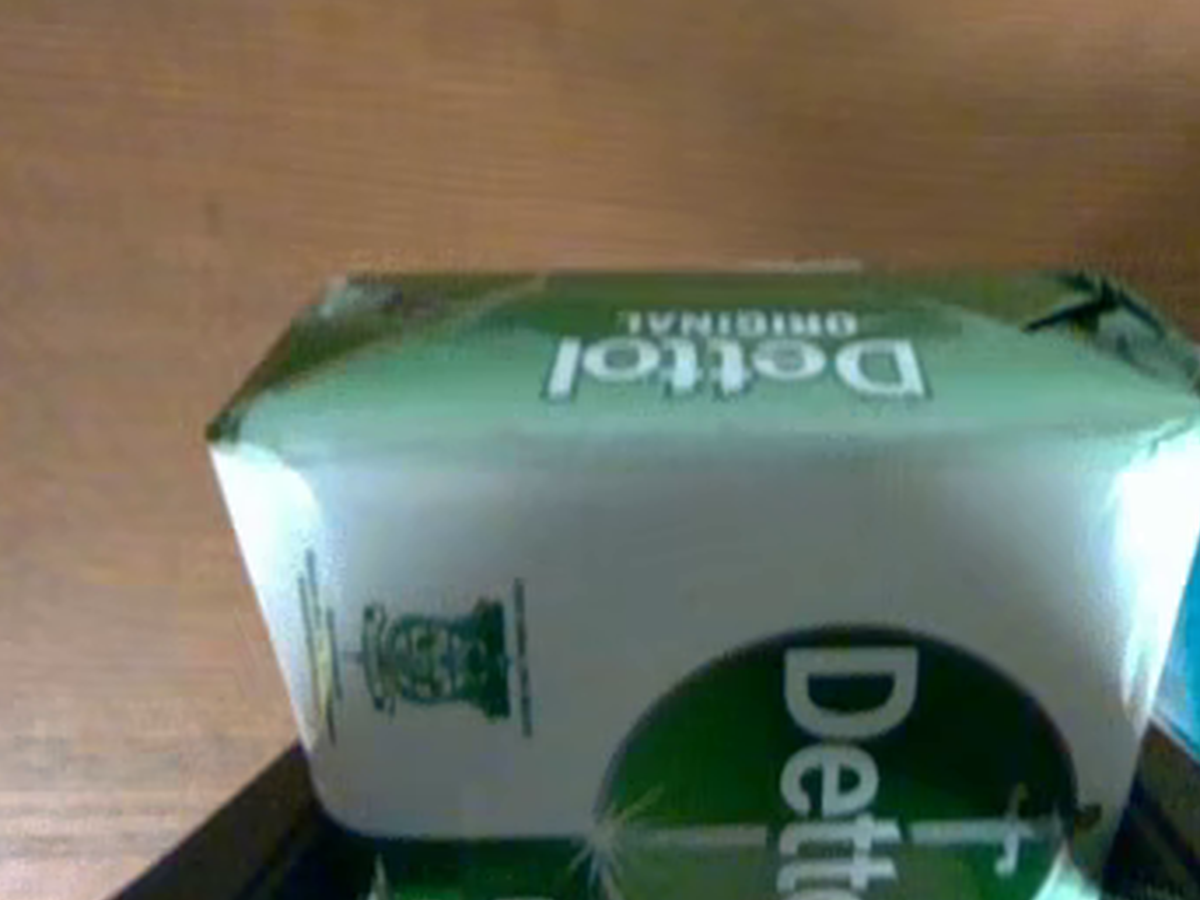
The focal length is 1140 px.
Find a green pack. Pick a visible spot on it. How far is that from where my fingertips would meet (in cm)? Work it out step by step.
Where the fingertips would meet: at (730, 723), depth ≈ 9.5 cm
Green pack: at (718, 544), depth ≈ 6.0 cm
Ahead = object depth − fingertip depth = 6.0 − 9.5 = -3.5 cm
Right of the fingertips ≈ 0.0 cm
Down from the fingertips ≈ -2.2 cm
Total distance = √(ahead² + right² + down²) = √((-3.5)² + 0.0² + (-2.2)²) = 4.1 cm
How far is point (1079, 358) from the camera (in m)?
0.065
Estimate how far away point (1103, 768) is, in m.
0.067
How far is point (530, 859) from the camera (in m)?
0.067
